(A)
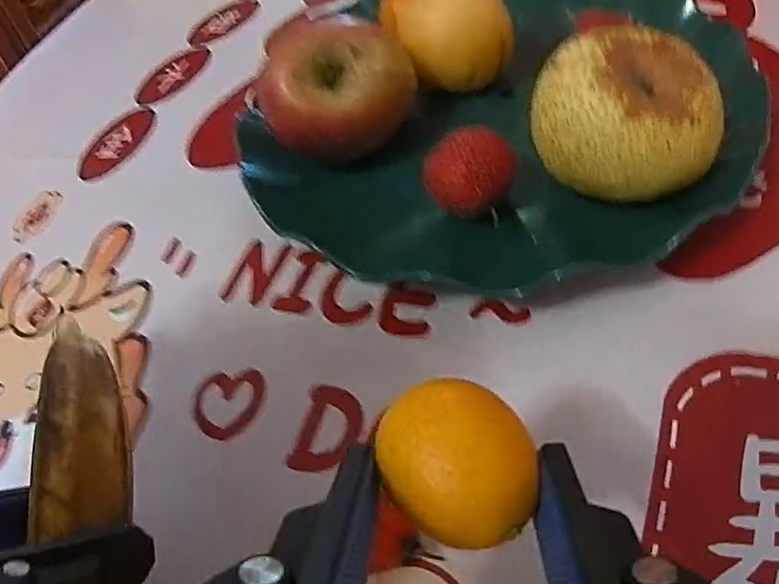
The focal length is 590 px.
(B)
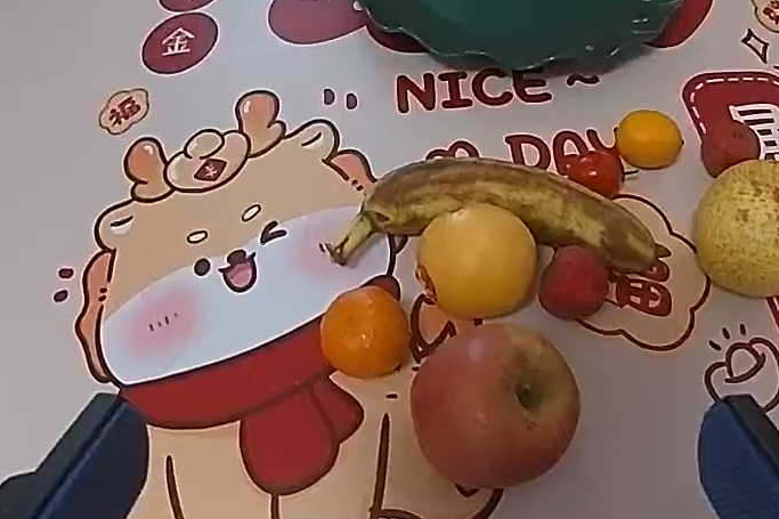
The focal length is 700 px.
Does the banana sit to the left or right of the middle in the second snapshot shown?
right
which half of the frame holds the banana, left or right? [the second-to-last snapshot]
left
